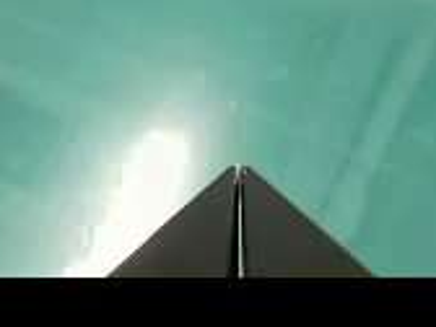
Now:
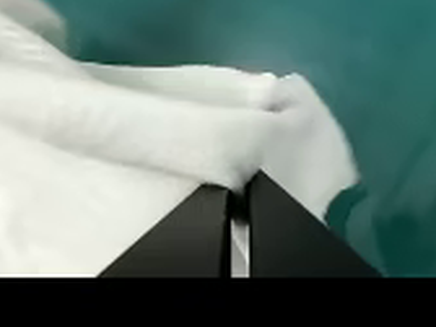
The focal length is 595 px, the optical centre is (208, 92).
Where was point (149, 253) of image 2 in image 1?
on the gripper
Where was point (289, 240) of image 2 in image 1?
on the gripper
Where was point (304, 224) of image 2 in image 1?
on the gripper
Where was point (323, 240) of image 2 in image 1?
on the gripper
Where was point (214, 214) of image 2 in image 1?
on the gripper
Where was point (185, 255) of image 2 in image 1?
on the gripper
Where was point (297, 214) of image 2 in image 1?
on the gripper
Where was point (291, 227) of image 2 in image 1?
on the gripper
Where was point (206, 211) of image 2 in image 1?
on the gripper
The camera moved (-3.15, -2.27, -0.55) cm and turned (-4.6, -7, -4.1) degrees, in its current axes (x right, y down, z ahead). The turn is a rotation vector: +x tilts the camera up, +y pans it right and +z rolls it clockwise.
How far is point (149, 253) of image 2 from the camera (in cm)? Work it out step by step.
Match in image 1: it moves with the camera, so can't triangulate
Depth ~ 11.4 cm
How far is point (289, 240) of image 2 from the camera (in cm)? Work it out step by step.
Match in image 1: it moves with the camera, so can't triangulate
Depth ~ 11.9 cm
